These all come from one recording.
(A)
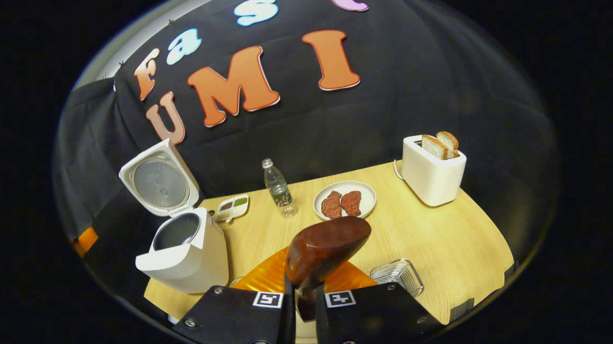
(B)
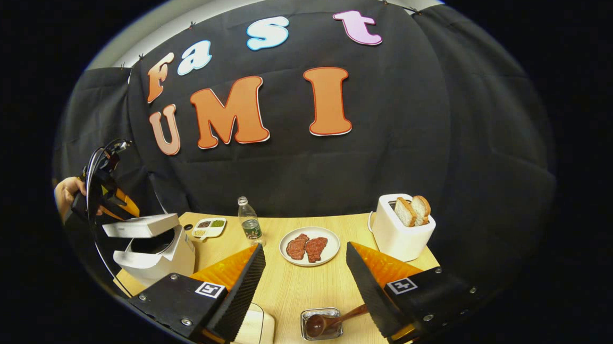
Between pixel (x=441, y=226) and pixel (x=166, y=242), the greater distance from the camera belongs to pixel (x=441, y=226).
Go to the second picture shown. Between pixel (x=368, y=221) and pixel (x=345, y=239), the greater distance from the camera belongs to pixel (x=368, y=221).
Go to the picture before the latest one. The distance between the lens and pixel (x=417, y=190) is 16.7 in.
